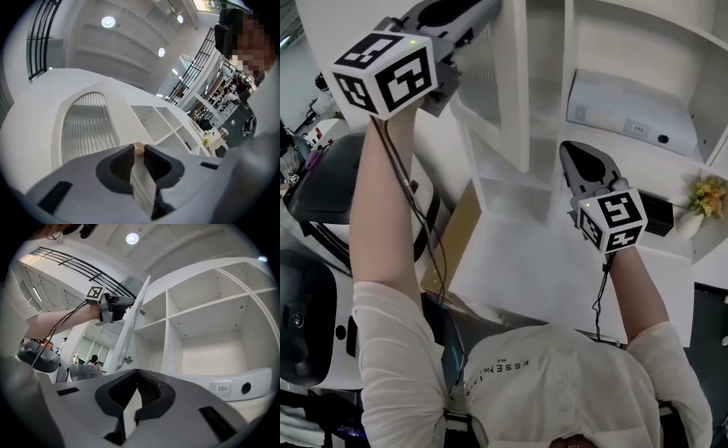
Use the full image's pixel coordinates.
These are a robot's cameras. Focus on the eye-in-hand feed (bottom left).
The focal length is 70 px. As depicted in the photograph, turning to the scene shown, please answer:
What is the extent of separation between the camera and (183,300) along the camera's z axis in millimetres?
464

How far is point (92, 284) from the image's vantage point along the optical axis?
4.161 feet

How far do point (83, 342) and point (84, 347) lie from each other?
0.410m

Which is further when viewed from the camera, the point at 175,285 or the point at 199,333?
the point at 175,285

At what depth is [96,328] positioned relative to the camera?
306.5 centimetres

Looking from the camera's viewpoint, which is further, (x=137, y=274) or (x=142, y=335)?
(x=137, y=274)

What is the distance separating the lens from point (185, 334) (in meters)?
0.366

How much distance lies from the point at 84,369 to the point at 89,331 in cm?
386.1

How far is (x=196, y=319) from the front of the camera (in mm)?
243

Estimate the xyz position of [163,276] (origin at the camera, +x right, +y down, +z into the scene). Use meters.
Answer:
(0.666, -1.605, 1.377)

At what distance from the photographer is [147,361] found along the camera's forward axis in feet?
1.811

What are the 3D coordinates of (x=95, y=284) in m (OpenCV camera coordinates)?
(-1.368, -1.634, 1.523)

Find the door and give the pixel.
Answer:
(130, 322)

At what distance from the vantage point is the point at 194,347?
13.58 inches

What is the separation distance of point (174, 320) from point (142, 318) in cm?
34.3

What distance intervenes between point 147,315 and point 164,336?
1.032 ft

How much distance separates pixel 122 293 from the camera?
2141 mm

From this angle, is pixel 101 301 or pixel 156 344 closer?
pixel 101 301
